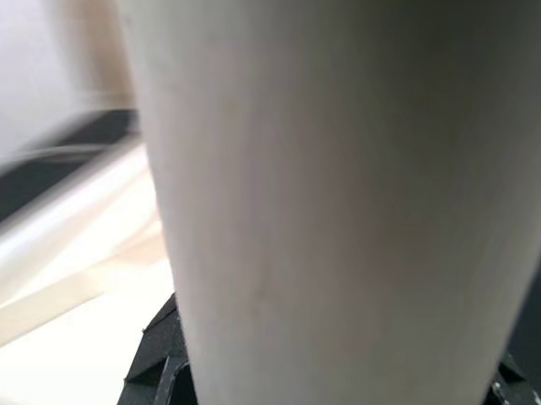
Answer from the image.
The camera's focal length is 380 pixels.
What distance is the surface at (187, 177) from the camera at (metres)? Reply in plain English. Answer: In camera coordinates, the surface at (187, 177) has a depth of 0.048m.
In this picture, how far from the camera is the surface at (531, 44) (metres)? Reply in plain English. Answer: In camera coordinates, the surface at (531, 44) has a depth of 0.035m.
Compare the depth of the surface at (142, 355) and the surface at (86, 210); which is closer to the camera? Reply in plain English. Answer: Looking at the surface at (142, 355) and the surface at (86, 210), what sits nearer the lens is the surface at (142, 355).
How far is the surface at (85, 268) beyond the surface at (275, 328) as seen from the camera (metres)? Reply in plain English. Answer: Relative to the camera, the surface at (85, 268) is deeper than the surface at (275, 328) by 0.243m.
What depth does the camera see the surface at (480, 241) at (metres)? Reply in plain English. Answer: The depth at the surface at (480, 241) is 0.044m.
